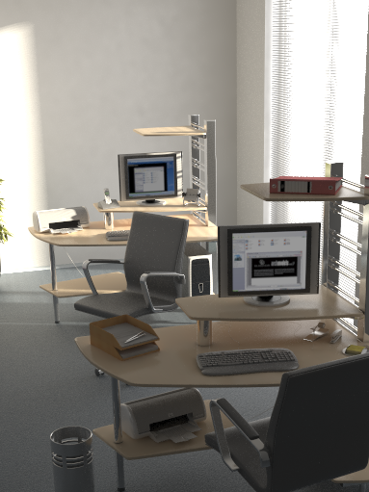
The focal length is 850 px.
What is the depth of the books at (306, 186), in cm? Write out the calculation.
Edge pixels: (269, 185), (342, 185)
Real span ≈ 36.1 cm
Span in pixels = 342 − 269 = 73 px
Distance from the camera = focal length × real span ÷ span in pixels = 850 × 36.1 ÷ 73 = 420.3 cm
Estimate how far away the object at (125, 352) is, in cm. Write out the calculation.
Edge pixels: (90, 343), (159, 350)
Real span ≈ 35.5 cm
Span in pixels = √((159 − 90)² + (350 − 343)²) = 69 px
Distance from the camera = focal length × real span ÷ span in pixels = 850 × 35.5 ÷ 69 = 437.3 cm
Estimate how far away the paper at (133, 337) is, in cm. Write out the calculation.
Edge pixels: (102, 329), (158, 338)
Real span ≈ 28.5 cm
Span in pixels = √((158 − 102)² + (338 − 329)²) = 57 px
Distance from the camera = focal length × real span ÷ span in pixels = 850 × 28.5 ÷ 57 = 425.0 cm
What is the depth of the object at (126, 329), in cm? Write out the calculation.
Edge pixels: (90, 342), (152, 327)
Real span ≈ 32.5 cm
Span in pixels = √((152 − 90)² + (342 − 327)²) = 64 px
Distance from the camera = focal length × real span ÷ span in pixels = 850 × 32.5 ÷ 64 = 431.6 cm
